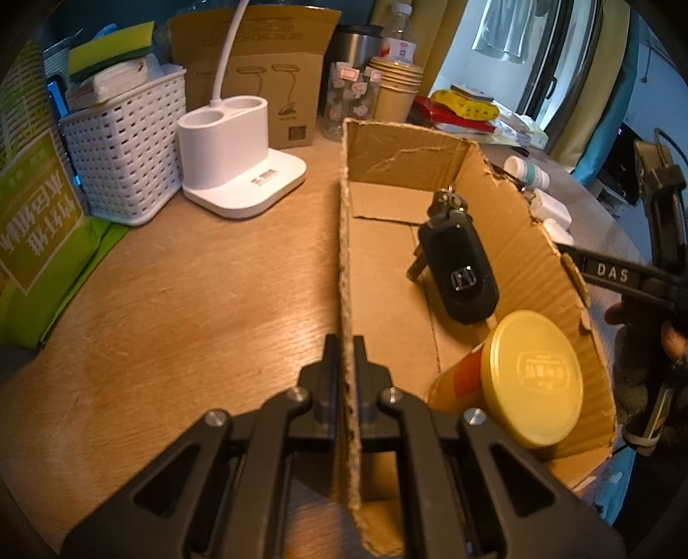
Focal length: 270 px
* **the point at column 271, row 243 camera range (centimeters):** 19
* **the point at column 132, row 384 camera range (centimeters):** 11
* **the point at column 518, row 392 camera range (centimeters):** 7
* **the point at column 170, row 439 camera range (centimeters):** 10
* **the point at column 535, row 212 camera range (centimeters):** 27
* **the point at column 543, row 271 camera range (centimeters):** 13
